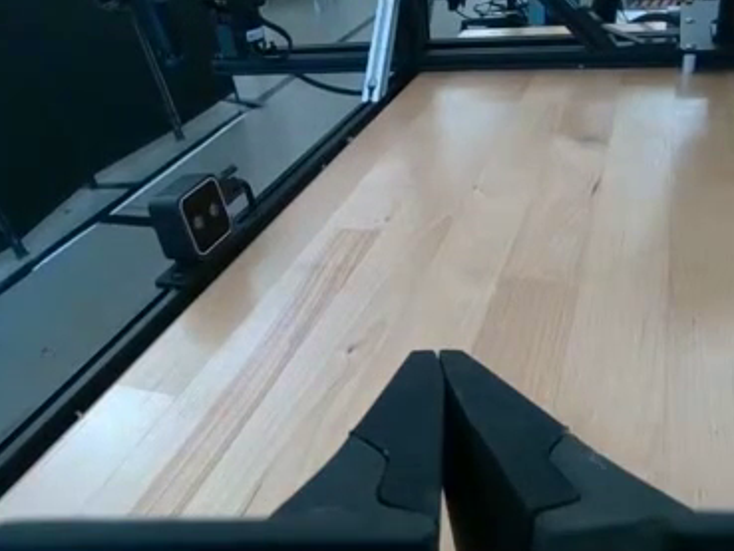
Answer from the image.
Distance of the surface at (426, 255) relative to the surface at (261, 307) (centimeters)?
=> It's about 11.0 cm.
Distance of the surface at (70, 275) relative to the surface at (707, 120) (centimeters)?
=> It's about 250.7 cm.
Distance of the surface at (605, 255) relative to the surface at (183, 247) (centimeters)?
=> It's about 27.3 cm.
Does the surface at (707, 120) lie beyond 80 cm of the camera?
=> No.
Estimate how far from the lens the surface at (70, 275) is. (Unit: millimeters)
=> Depth: 2568 mm.
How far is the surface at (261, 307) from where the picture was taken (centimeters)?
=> Roughly 39.7 cm.
